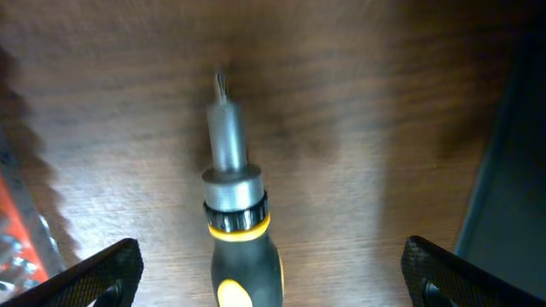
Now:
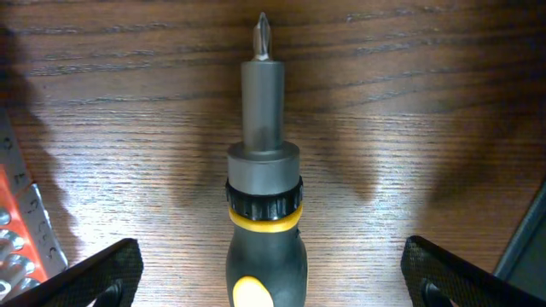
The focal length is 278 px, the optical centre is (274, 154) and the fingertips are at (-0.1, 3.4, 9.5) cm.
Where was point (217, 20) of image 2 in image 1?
[185, 73]
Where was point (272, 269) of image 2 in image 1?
[248, 272]
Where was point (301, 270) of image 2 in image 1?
[274, 271]
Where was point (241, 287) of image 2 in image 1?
[224, 289]
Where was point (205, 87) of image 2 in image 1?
[180, 125]
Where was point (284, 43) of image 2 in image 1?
[240, 85]
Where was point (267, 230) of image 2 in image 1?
[240, 239]
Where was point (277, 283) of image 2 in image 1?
[253, 283]
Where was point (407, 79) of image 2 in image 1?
[347, 106]
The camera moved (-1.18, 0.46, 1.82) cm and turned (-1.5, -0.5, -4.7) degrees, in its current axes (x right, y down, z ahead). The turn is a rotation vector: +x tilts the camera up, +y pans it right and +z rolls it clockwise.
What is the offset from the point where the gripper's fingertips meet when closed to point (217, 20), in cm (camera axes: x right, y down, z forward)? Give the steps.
In image 1: (185, 73)
Lens distortion: small
Without the rotation = (185, 73) rotated by (1.5, 0.5, 4.7) degrees = (194, 58)
Parallax in y = 58 - 20 = 38 px
Pixels from centre = 58 - 154 = -96 px
Depth = (focal length * move down - pixels from centre * move ahead) / parallax = (278 * 0.46 - (-96) * 1.82) / 38 = (127.88 - (-174.72)) / 38 = 302.6 / 38 = 8.0 cm
Right of the camera = (x - centre x) * depth / focal length = (217 - 274) * 8.0 / 278 = -1.6 cm
Down from the camera = (y - centre y) * depth / focal length = (20 - 154) * 8.0 / 278 = -3.9 cm
From the fingertips = (right, down, depth) - fingertips = (-1.6, -3.9, 8.0) - (-0.1, 3.4, 9.5) = (-1.5, -7.3, -1.5) cm
Between the fingers? no
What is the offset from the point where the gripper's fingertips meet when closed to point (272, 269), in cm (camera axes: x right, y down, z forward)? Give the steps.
In image 1: (248, 272)
Lens distortion: small
Without the rotation = (248, 272) rotated by (1.5, 0.5, 4.7) degrees = (242, 261)
Parallax in x = 242 - 272 = -30 px
Pixels from centre = 242 - 274 = -32 px
Depth = (focal length * move right - pixels from centre * move ahead) / parallax = (278 * (-1.18) - (-32) * 1.82) / (-30) = (-328.04 - (-58.24)) / (-30) = -269.8 / (-30) = 9.0 cm
Right of the camera = (x - centre x) * depth / focal length = (272 - 274) * 9.0 / 278 = -0.1 cm
Down from the camera = (y - centre y) * depth / focal length = (269 - 154) * 9.0 / 278 = 3.7 cm
From the fingertips = (right, down, depth) - fingertips = (-0.1, 3.7, 9.0) - (-0.1, 3.4, 9.5) = (0.0, 0.3, -0.5) cm
Between the fingers? yes
